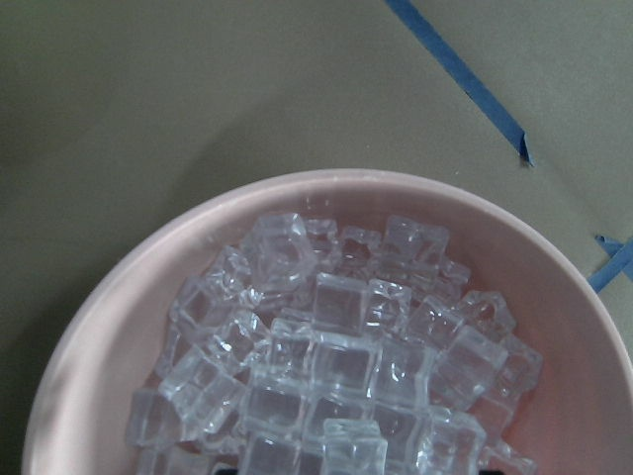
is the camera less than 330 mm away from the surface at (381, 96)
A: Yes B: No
A
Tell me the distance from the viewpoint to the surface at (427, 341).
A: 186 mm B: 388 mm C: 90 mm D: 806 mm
A
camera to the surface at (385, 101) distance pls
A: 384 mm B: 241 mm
B
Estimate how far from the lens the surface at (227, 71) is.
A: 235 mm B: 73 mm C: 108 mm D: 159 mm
A
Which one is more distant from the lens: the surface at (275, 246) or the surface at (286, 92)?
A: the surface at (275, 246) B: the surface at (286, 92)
B
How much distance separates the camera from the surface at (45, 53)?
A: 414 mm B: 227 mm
B
